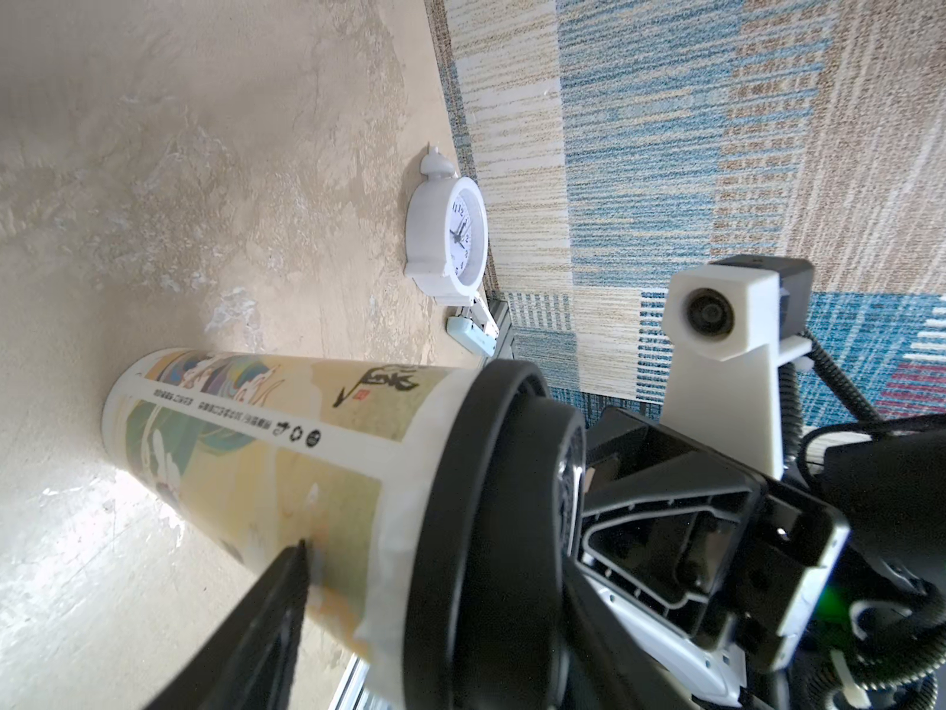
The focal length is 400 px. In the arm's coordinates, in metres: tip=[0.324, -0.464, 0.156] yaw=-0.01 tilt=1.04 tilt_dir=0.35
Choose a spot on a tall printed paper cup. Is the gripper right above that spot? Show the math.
Tall printed paper cup: pixel (287, 449)
Spot straight below the gripper: (138, 441)
Gap right in the image ≈ -0.011 m, after correcting for the viewing angle (in raw pixels, the point is right of the landing spot)
Gap up in the image ≈ 0.025 m, after correcting for the viewing angle (in raw pixels, the point is below the landing spot)
Image right, in the arm's axes = (cos(yaw), sin(yaw)) = (cos(-0.01), sin(-0.01)) = (1.000, -0.010)
Image up, in the arm's axes = (-sin(yaw), cos(yaw)) = (0.010, 1.000)
Move = gap right × image right + gap up × image up = -0.011 × (1.000, -0.010) + 0.025 × (0.010, 1.000) = (-0.011, 0.025) m
Goal = tip + move = (0.324, -0.464) + (-0.011, 0.025) = (0.313, -0.439) m
Distance to move = √((-0.011)² + 0.025²) = 0.027 m
Lined up (within 0.02 m)? 0.027 ≥ 0.02, so no
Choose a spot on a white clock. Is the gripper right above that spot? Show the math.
White clock: pixel (449, 242)
Spot straight below the gripper: (138, 441)
Gap right in the image ≈ 0.241 m
Gap up in the image ≈ 0.093 m
Image right, in the arm's axes = (cos(yaw), sin(yaw)) = (cos(-0.01), sin(-0.01)) = (1.000, -0.010)
Image up, in the arm's axes = (-sin(yaw), cos(yaw)) = (0.010, 1.000)
Move = gap right × image right + gap up × image up = 0.241 × (1.000, -0.010) + 0.093 × (0.010, 1.000) = (0.242, 0.091) m
Goal = tip + move = (0.324, -0.464) + (0.242, 0.091) = (0.566, -0.373) m
Distance to move = √(0.242² + 0.091²) = 0.259 m
Lined up (within 0.02 m)? 0.259 ≥ 0.02, so no
